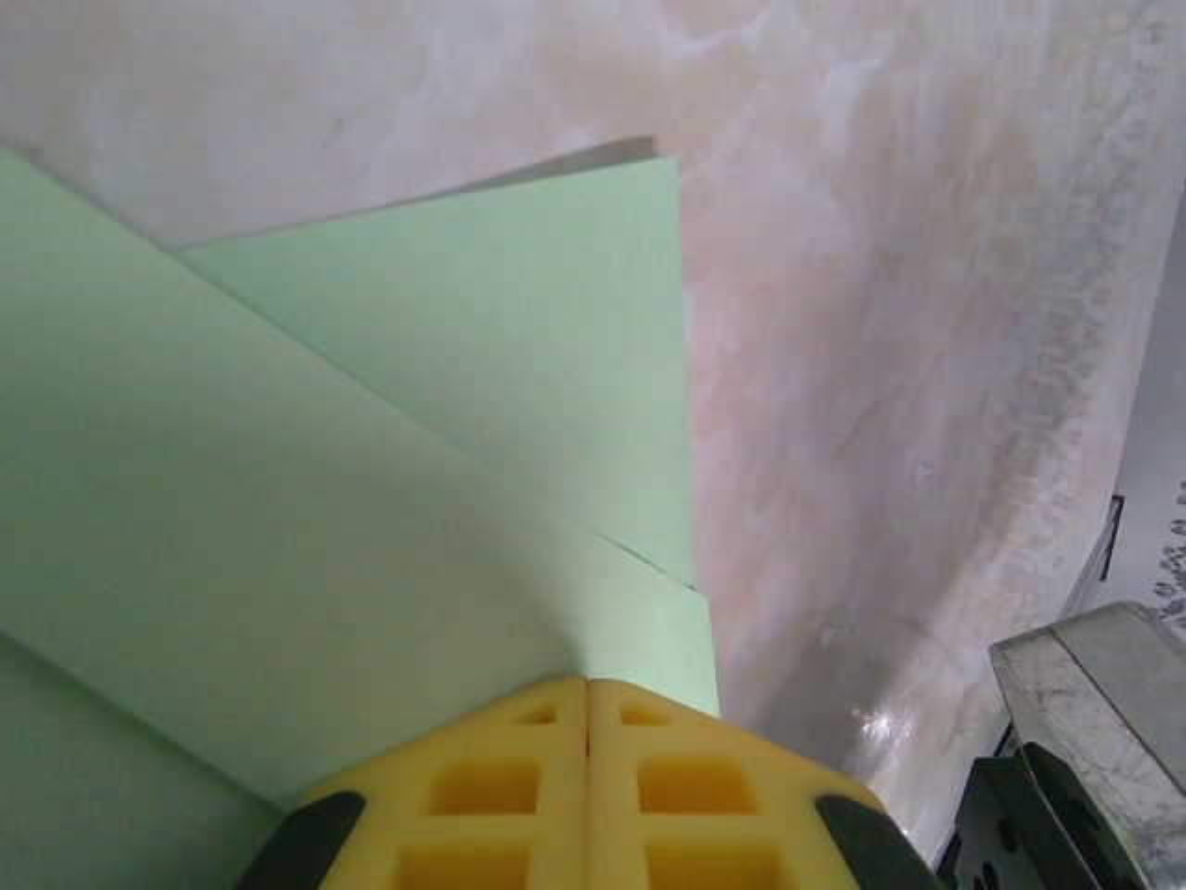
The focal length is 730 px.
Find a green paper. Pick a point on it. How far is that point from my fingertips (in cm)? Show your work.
Where the fingertips would meet: at (587, 717), depth ~ 9.4 cm
Green paper: at (245, 547), depth ~ 5.9 cm
Ahead = object depth - fingertip depth = 5.9 - 9.4 = -3.5 cm
Right of the fingertips ~ -2.8 cm
Down from the fingertips ~ -2.6 cm
Straight-line distance = sqrt(ahead**2 + right**2 + down**2) = sqrt((-3.5)**2 + (-2.8)**2 + (-2.6)**2) = 5.2 cm
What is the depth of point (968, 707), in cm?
30.1
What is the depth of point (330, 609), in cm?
6.6
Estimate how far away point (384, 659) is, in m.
0.071
